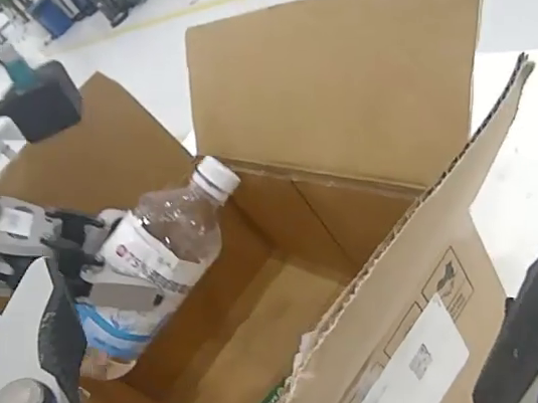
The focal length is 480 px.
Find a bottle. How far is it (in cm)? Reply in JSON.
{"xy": [170, 236], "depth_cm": 33.1}
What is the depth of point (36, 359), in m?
0.092
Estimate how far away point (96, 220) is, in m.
0.352
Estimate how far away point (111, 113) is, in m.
0.384
